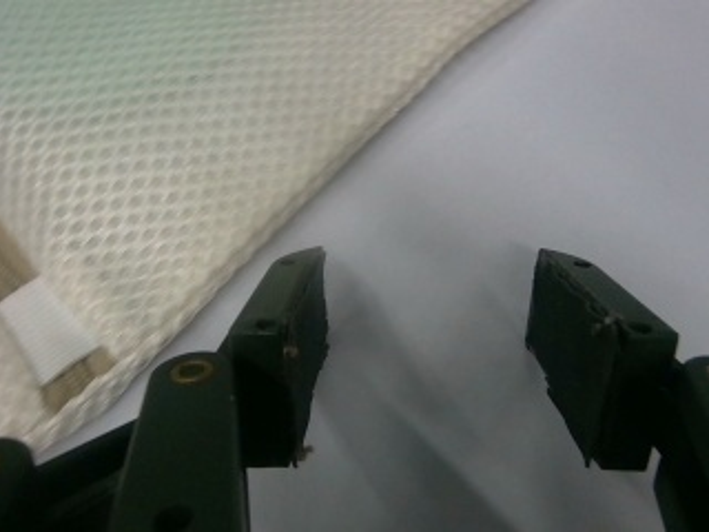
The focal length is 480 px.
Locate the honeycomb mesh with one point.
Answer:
(156, 134)

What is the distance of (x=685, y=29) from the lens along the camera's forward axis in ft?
0.491

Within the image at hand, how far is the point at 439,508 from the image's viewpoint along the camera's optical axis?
3.98 inches

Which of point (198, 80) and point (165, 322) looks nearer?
point (165, 322)

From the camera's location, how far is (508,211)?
12.7 cm

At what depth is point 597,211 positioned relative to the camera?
4.97 inches

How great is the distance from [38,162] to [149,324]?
0.054 metres

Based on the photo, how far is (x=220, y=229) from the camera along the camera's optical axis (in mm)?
122

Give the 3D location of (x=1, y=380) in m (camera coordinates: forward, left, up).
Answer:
(0.109, 0.077, -0.025)

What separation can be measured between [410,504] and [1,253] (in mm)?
114

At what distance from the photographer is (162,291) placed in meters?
0.116

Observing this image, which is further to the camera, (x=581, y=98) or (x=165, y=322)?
(x=581, y=98)

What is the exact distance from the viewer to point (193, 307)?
116mm

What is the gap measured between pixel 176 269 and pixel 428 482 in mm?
76

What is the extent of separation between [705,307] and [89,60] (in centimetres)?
18.0

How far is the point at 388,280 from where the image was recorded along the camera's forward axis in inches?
4.73

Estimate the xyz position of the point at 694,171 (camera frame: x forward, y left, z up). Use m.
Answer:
(0.130, -0.096, 0.027)
